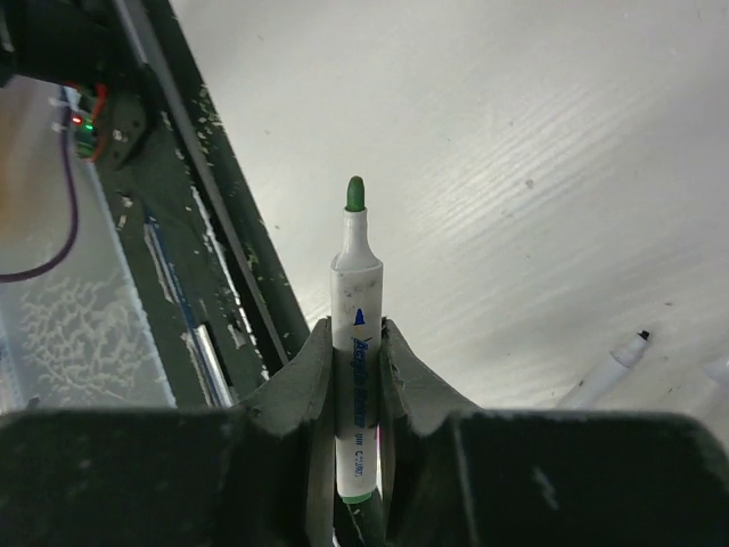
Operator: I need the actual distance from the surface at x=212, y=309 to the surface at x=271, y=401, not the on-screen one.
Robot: 25.8 cm.
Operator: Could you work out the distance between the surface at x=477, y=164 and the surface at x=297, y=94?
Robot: 12.2 cm.
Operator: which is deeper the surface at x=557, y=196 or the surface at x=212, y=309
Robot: The surface at x=212, y=309.
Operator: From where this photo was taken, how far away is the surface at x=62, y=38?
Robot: 33.3 cm.
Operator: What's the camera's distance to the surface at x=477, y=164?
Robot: 20.0 cm.
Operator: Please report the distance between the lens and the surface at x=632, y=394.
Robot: 17.1 cm.
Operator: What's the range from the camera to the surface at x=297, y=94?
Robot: 26.0 cm.
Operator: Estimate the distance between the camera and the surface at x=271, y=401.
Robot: 8.0 cm.
